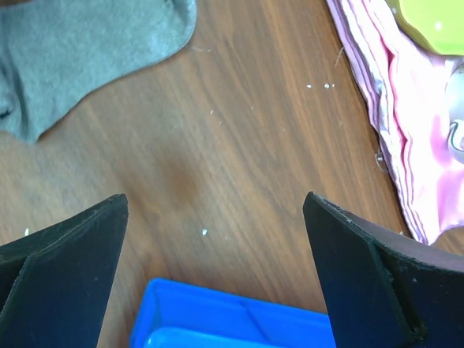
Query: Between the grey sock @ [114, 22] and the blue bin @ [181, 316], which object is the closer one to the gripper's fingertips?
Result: the blue bin
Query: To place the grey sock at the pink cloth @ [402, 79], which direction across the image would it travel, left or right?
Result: right
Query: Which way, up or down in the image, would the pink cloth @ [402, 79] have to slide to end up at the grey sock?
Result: up
